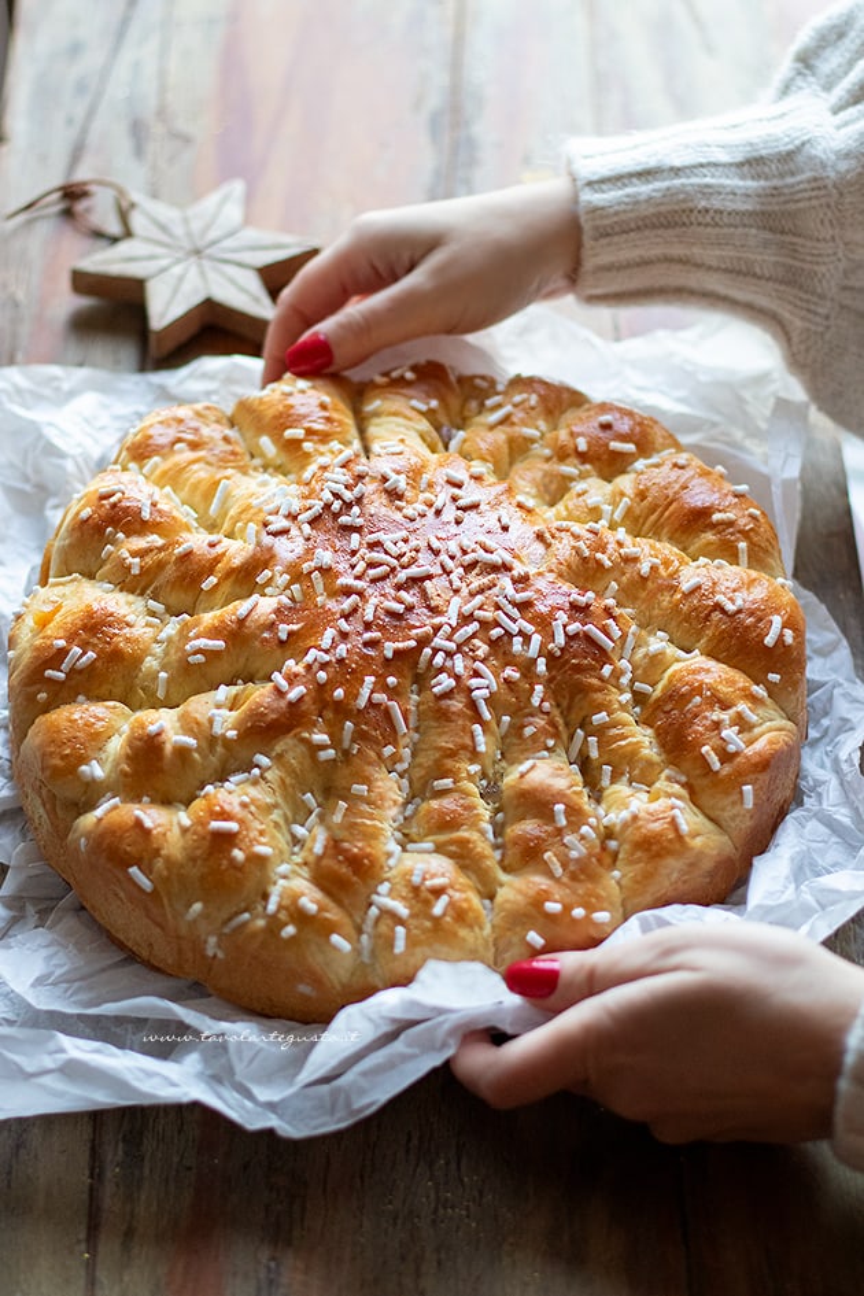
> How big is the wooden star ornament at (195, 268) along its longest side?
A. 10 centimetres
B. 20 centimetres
A.
